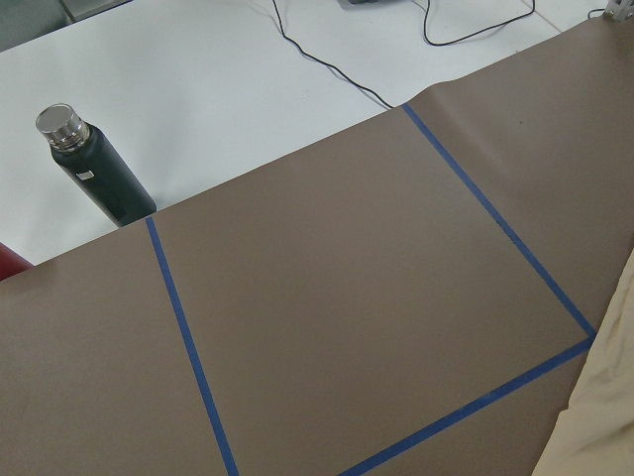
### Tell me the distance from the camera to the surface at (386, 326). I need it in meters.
0.520

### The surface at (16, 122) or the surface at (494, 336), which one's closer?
surface at (494, 336)

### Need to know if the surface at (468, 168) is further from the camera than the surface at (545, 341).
yes

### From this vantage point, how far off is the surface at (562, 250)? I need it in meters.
0.541

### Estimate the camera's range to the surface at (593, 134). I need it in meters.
0.616

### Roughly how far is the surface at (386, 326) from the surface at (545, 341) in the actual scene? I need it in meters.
0.168

